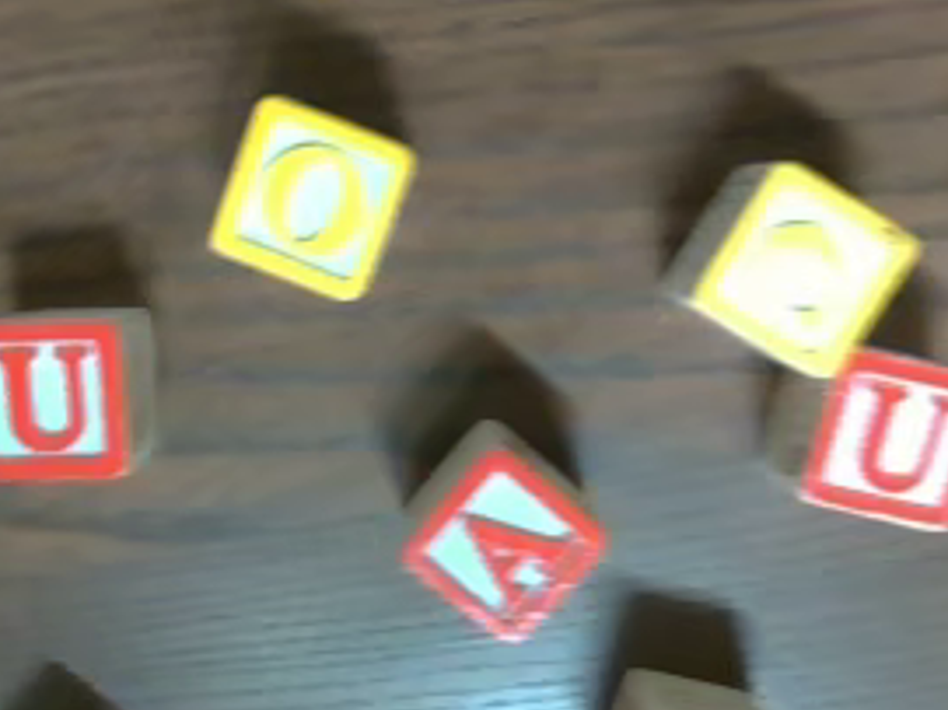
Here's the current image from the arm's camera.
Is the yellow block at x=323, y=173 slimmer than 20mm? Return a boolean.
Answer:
false
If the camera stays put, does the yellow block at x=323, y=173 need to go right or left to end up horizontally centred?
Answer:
right
